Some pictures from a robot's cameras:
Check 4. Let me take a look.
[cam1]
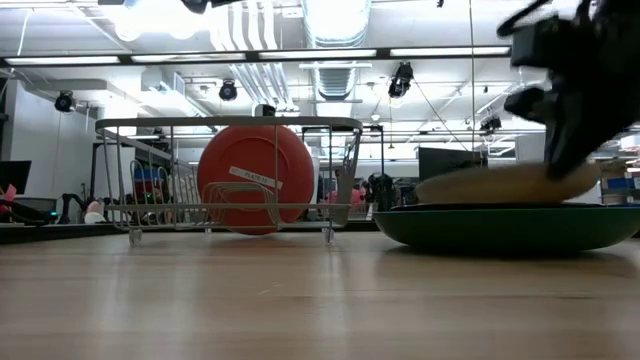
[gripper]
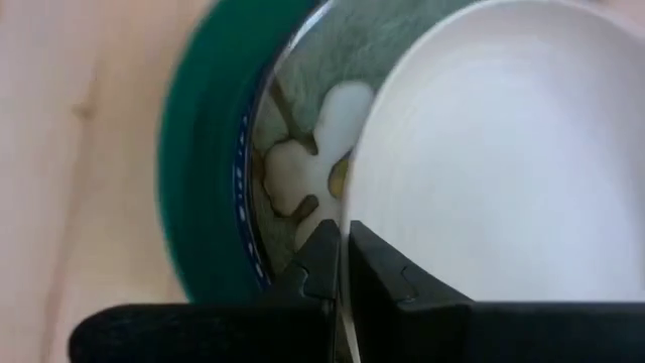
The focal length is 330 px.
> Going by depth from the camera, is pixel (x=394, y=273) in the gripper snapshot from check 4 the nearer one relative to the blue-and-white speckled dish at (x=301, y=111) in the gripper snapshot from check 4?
yes
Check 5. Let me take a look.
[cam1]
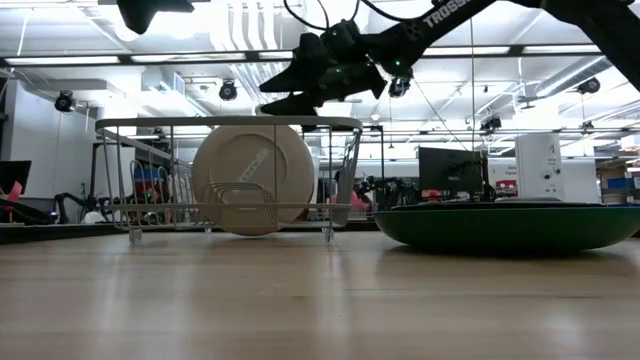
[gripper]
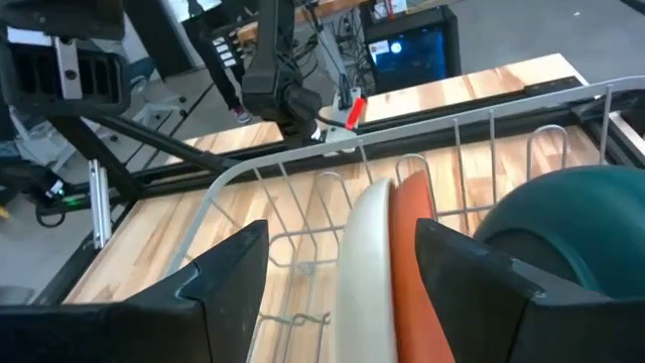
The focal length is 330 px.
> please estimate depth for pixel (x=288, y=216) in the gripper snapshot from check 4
Its depth is about 140 millimeters.
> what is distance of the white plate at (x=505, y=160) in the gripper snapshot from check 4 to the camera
The depth is 145 millimeters.
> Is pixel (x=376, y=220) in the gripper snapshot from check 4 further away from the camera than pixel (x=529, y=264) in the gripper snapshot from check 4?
no
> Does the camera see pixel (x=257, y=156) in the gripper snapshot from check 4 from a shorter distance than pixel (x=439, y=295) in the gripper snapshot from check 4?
no
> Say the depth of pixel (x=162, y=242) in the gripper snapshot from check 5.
That's 511 millimeters.
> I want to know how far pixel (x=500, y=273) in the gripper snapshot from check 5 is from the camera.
I'd say 68 millimeters.
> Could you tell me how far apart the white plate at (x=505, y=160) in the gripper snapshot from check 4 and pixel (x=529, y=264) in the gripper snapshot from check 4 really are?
50 millimeters
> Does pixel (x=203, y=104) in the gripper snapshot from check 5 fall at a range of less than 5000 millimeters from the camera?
yes
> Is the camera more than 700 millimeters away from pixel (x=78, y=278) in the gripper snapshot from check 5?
no
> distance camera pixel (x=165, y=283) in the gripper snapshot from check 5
65 millimeters or so.
